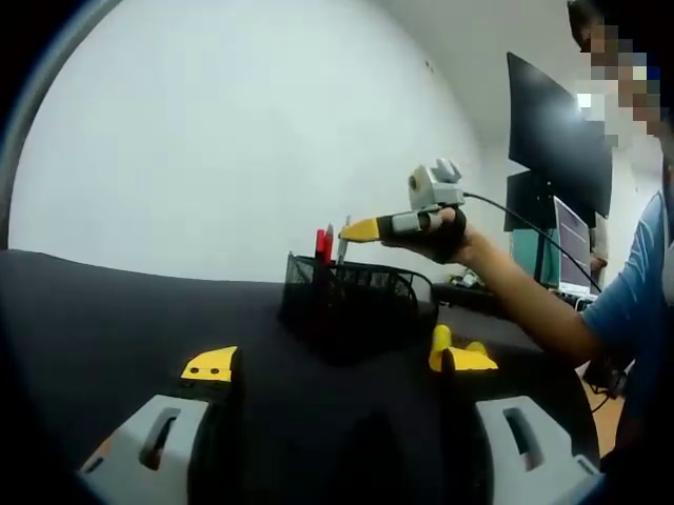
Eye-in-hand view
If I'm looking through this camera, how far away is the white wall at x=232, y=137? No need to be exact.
~46cm
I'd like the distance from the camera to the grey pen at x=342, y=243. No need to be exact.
~29cm
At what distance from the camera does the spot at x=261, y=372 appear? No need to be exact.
~17cm
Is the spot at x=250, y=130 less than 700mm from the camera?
yes
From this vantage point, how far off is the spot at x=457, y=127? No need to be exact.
~140cm
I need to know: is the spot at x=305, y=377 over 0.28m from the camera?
no
